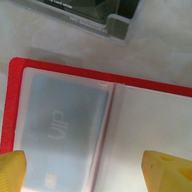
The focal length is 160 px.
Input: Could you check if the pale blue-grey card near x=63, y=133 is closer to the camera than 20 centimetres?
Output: yes
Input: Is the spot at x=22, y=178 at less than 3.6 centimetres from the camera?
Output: no
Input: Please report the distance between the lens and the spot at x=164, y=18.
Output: 10.8 centimetres
